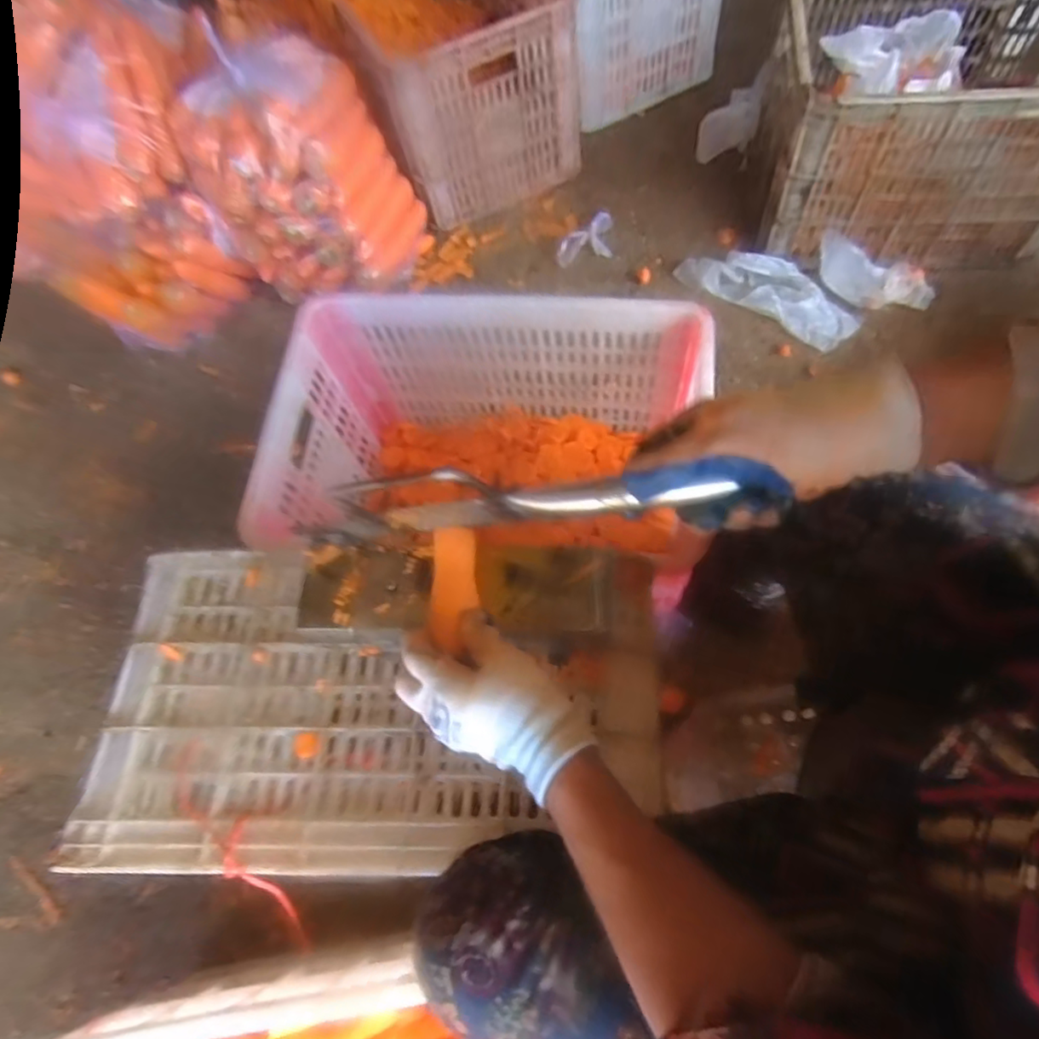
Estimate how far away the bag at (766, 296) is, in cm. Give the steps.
Opposite edges: (689, 258), (851, 338)
Real size ≈ 34.2 cm
Size in pixels = √((851 − 689)² + (338 − 258)²) = 181 px
Focal length ≈ 580 px
Depth = focal length × real size / size in pixels = 580 × 34.2 / 181 = 109.6 cm
